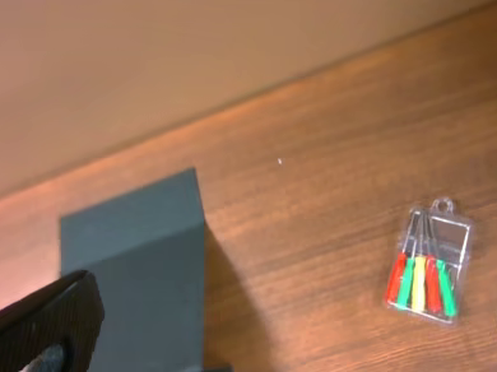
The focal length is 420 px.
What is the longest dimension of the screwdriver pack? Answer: 128 millimeters.
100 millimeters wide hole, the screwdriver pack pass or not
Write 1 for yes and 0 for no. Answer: 1
